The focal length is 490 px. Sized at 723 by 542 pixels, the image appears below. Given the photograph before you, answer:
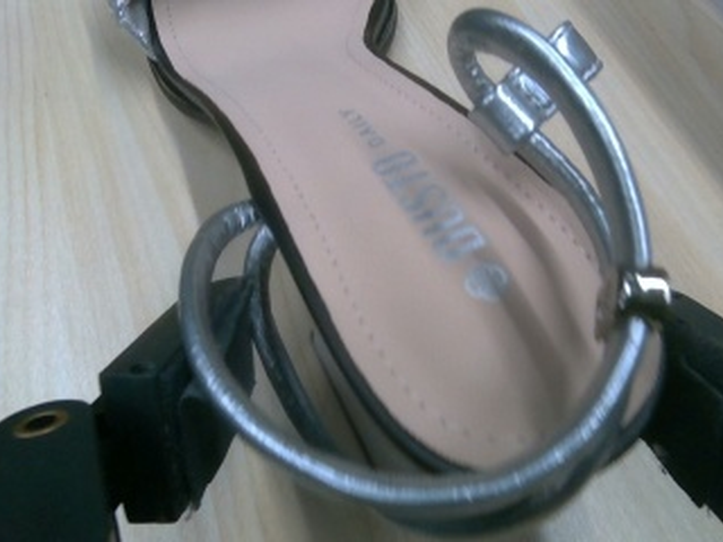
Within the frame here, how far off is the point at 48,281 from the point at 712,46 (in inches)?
9.55

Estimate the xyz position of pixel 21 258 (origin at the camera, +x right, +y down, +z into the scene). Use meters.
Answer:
(-0.094, -0.003, 0.139)

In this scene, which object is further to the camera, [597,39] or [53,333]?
[597,39]

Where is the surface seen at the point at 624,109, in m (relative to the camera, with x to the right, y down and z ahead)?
(0.093, -0.057, 0.168)

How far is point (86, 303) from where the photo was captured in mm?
134

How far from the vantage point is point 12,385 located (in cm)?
12.4

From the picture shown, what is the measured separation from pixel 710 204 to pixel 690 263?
0.025 meters

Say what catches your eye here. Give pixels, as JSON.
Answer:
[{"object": "silver ankle strap", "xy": [629, 202]}]

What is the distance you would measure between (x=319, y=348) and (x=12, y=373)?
3.09 inches

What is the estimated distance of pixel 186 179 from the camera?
0.498 feet

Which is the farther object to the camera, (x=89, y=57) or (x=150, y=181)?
(x=89, y=57)

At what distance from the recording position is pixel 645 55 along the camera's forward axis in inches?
7.07

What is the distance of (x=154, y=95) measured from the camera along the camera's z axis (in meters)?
0.165

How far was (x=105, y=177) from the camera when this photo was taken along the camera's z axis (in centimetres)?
15.1

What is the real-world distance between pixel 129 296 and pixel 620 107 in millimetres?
170

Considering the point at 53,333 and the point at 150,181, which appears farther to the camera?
the point at 150,181

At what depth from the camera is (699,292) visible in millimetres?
139

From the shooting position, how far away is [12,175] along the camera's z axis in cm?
15.0
